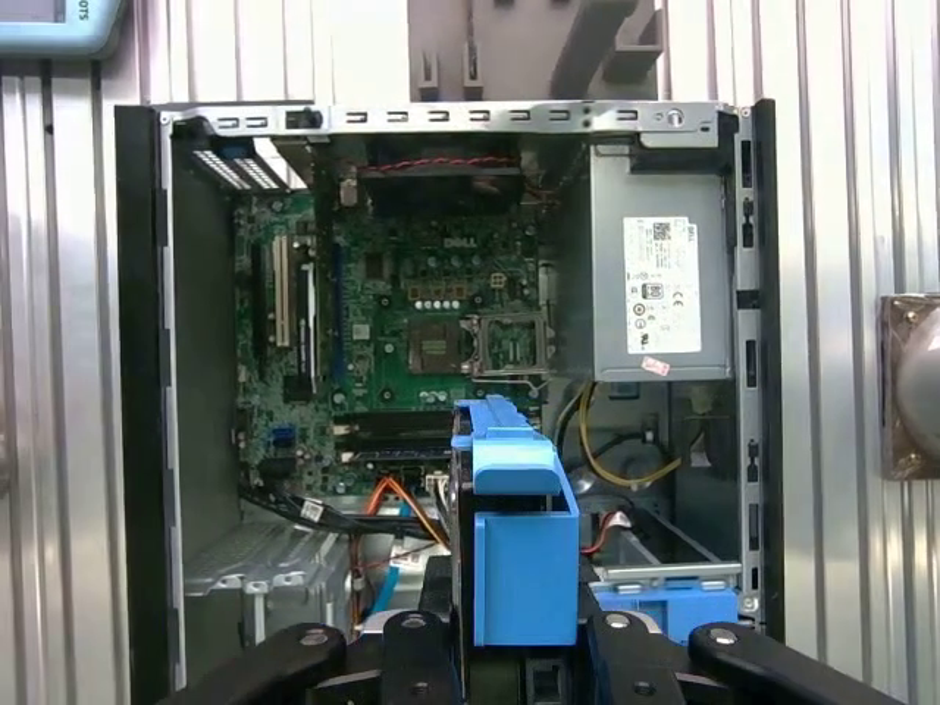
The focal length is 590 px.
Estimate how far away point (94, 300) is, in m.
0.48
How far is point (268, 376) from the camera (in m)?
0.47
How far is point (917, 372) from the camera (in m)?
0.47
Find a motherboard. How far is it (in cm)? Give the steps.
Location: (376, 322)
Edges: (237, 343), (547, 343)
Span in pixels = 547 - 237 = 310 px
Physical span: about 24.6 cm
Depth = focal length * physical span / span in pixels = 590 * 24.6 / 310 = 46.8 cm
